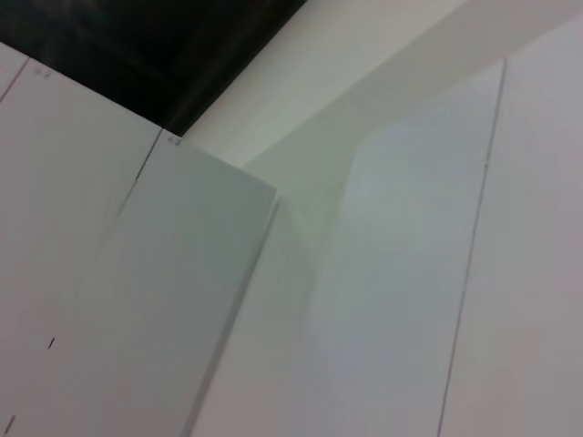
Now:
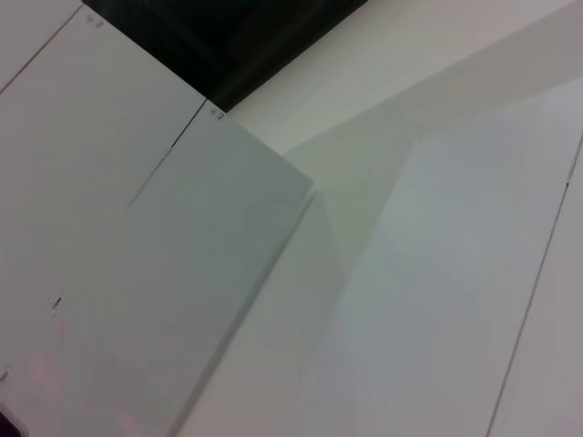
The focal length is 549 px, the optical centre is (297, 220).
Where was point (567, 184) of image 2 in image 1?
[486, 165]
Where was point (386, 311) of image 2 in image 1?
[352, 300]
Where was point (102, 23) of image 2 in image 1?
[50, 73]
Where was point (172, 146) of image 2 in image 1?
[136, 177]
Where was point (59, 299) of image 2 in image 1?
[52, 338]
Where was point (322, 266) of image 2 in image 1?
[292, 268]
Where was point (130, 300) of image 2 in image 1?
[119, 329]
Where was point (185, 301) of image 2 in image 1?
[171, 321]
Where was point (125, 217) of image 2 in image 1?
[101, 251]
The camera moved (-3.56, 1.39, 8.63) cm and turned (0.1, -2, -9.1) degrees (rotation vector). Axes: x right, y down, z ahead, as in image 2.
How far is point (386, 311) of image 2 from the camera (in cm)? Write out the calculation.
Match in image 1: (352, 300)
Lens distortion: small
With the camera's turn undone = (352, 300) rotated by (-0.1, 2, 9.1) degrees = (358, 311)
Shift in x = 358 - 386 = -28 px
Pixels from centre = 358 - 297 = 61 px
Depth = (focal length * move right - pixels from centre * move ahead) / shift = (549 * (-3.56) - 61 * 8.63) / (-28) = (-1954.44 - 526.43) / (-28) = -2480.87 / (-28) = 88.6 cm
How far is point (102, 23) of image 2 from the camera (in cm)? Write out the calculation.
Match in image 1: (50, 73)
Lens distortion: small
With the camera's turn undone = (50, 73) rotated by (-0.1, 2, 9.1) degrees = (98, 41)
Shift in y = 41 - 23 = 18 px
Pixels from centre = 41 - 220 = -179 px
Depth = (focal length * move down - pixels from centre * move ahead) / shift = (549 * 1.39 - (-179) * 8.63) / 18 = (763.11 - (-1544.77)) / 18 = 2307.88 / 18 = 128.2 cm
